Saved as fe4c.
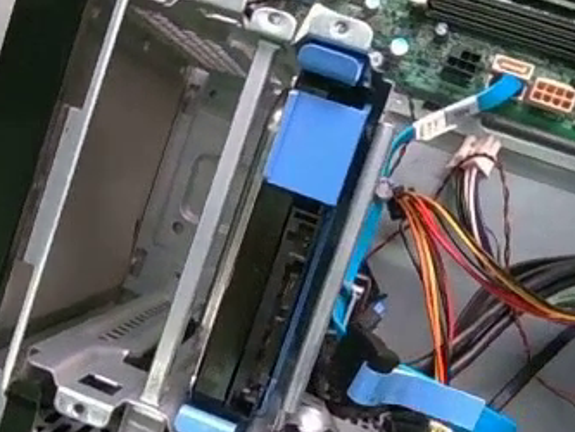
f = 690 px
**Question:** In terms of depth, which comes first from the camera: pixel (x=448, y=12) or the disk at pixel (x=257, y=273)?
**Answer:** the disk at pixel (x=257, y=273)

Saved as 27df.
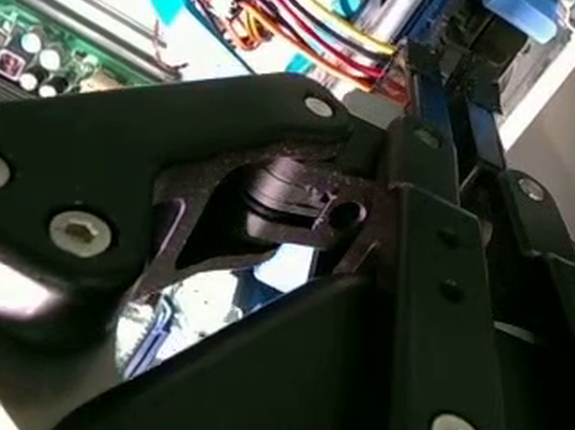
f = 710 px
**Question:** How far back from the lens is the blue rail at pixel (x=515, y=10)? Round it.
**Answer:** ~15 cm

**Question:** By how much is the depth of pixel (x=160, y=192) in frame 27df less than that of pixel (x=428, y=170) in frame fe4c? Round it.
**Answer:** 24 cm

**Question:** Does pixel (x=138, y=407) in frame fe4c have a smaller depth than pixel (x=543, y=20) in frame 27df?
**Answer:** no

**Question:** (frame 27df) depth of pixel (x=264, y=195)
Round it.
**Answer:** ~11 cm

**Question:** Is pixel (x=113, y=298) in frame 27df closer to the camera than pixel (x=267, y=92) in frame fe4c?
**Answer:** yes

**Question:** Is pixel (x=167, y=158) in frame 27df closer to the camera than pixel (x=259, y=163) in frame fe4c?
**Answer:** yes

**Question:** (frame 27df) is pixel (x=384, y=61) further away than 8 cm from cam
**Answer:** yes

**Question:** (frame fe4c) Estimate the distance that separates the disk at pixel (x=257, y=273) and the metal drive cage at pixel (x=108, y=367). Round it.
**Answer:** ~7 cm

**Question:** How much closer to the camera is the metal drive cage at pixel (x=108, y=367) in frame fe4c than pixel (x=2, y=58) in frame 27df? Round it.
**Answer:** 9 cm

